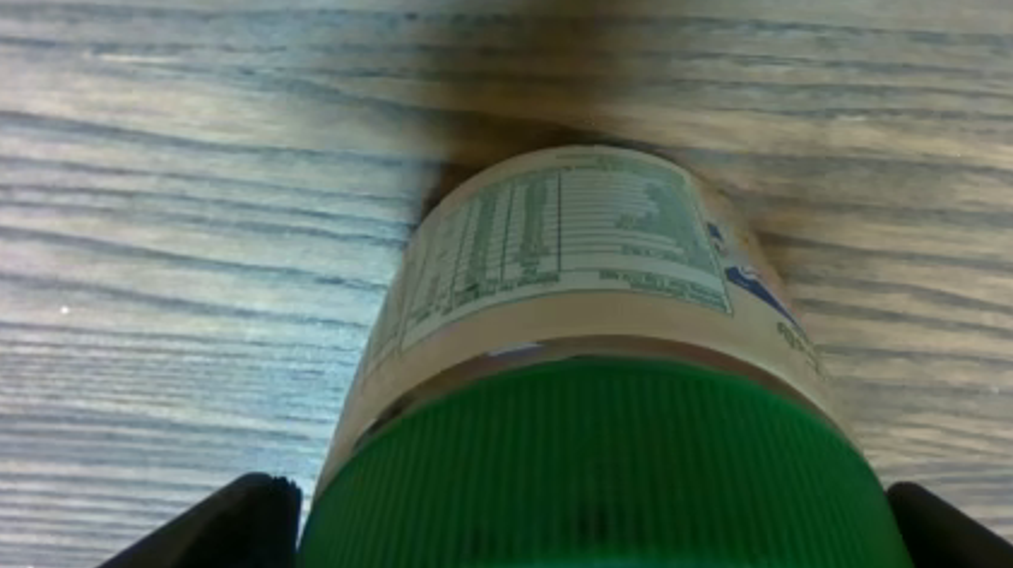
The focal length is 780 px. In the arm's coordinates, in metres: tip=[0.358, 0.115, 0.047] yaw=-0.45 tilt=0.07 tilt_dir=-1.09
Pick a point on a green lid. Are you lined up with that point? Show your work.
Green lid: pixel (607, 513)
Going straight down, the gripper lands at: (572, 293)
Gap right in the image ≈ 0.000 m
Gap up in the image ≈ 0.022 m, ignoring height (the point only appears below the landing spot because of the viewpoint)
Image right, in the arm's axes = (cos(yaw), sin(yaw)) = (cos(-0.45), sin(-0.45)) = (0.900, -0.435)
Image up, in the arm's axes = (-sin(yaw), cos(yaw)) = (0.435, 0.900)
Move = gap right × image right + gap up × image up = 0.000 × (0.900, -0.435) + 0.022 × (0.435, 0.900) = (0.010, 0.020) m
Goal = tip + move = (0.358, 0.115) + (0.010, 0.020) = (0.368, 0.135) m
Distance to move = √(0.010² + 0.020²) = 0.022 m
Lined up (within 0.02 m)? 0.022 ≥ 0.02, so no
